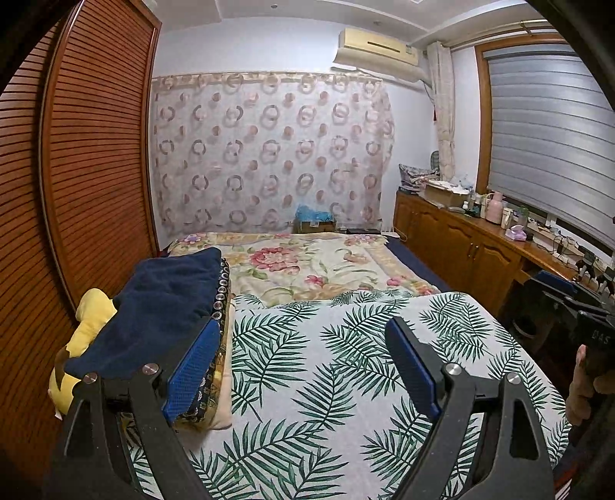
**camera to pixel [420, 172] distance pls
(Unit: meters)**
2.131 meters.

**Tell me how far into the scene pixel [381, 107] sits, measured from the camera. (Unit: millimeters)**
1901 millimeters.

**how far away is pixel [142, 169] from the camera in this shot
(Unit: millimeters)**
958 millimeters.

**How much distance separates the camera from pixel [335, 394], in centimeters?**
28.0 centimeters.

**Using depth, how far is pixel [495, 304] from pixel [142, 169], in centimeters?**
222.3 centimeters.

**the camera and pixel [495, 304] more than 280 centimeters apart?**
No.

